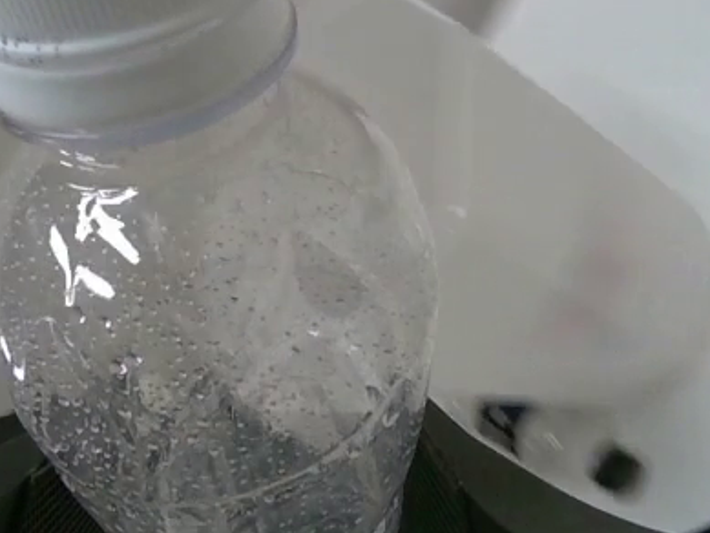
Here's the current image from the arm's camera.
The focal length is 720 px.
In this picture, how far from the camera is pixel (608, 323)?
40.9 cm
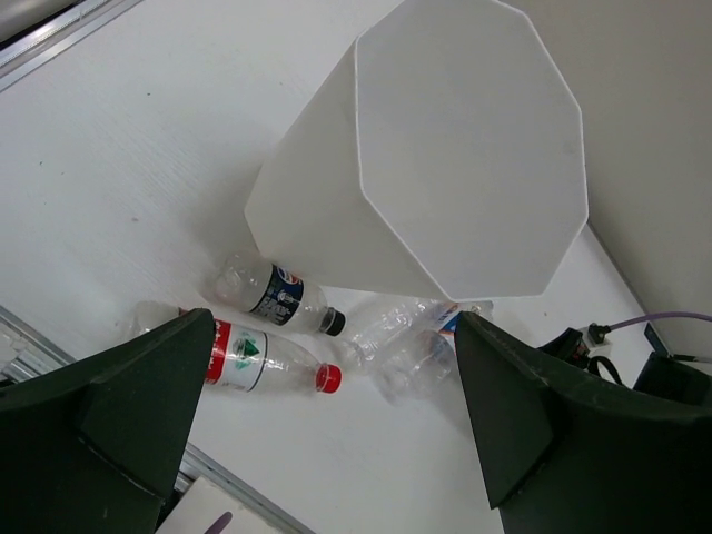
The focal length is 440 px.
In this picture, how far from the camera is pixel (611, 320)?
85.1 cm
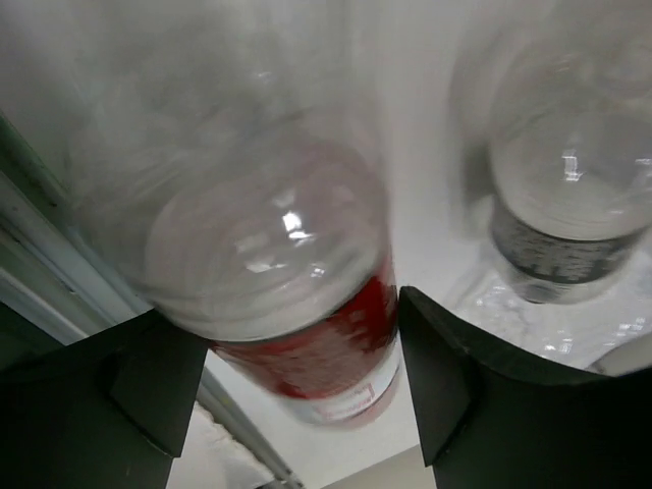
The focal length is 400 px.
In this picture, how far from the camera is pixel (586, 68)?
10.8 cm
